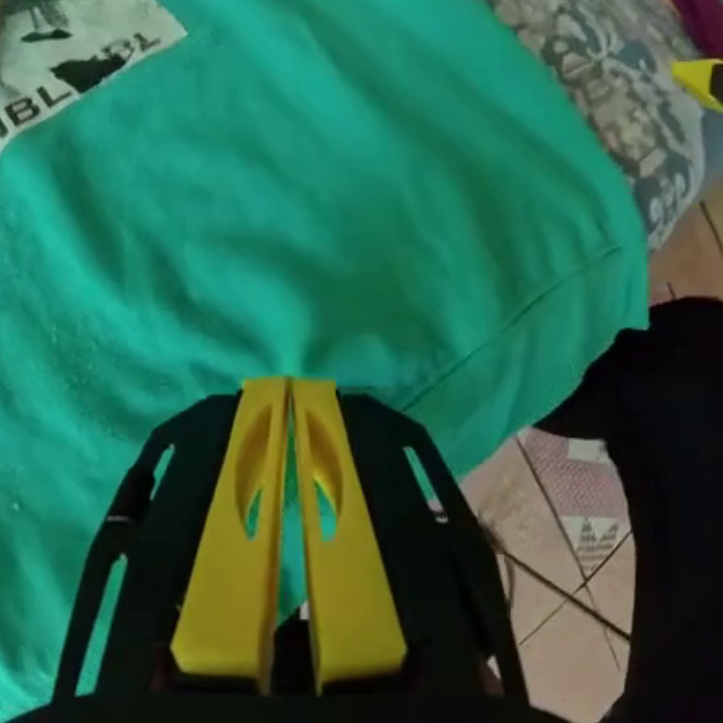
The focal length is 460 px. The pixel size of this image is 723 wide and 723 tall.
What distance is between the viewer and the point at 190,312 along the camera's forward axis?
209 mm

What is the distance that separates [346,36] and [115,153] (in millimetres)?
155

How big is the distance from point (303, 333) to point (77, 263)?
0.121 m

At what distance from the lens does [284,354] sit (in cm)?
21.7

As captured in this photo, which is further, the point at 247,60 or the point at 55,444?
the point at 247,60

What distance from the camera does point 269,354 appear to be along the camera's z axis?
0.707 ft

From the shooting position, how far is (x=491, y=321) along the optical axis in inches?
9.65

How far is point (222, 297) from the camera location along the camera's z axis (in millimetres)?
214

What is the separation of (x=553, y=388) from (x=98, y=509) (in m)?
0.259

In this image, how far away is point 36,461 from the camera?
0.181 meters

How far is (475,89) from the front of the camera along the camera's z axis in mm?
267

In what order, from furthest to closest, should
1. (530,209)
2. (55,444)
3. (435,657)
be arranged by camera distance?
(530,209)
(55,444)
(435,657)

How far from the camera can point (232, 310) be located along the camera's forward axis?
214 millimetres

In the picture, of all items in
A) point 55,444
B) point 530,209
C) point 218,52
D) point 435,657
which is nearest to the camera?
point 435,657

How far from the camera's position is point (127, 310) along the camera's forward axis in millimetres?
201

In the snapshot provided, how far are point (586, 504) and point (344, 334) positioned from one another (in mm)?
1163

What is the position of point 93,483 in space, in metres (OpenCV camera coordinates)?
(-0.126, 0.057, 0.186)

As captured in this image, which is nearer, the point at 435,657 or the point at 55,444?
the point at 435,657

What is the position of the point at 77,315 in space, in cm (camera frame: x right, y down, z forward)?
(-13.8, -2.5, 19.4)

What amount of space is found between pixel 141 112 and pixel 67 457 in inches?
7.39

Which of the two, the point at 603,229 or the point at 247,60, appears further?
the point at 603,229

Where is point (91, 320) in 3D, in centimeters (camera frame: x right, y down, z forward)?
(-13.0, -2.3, 19.6)
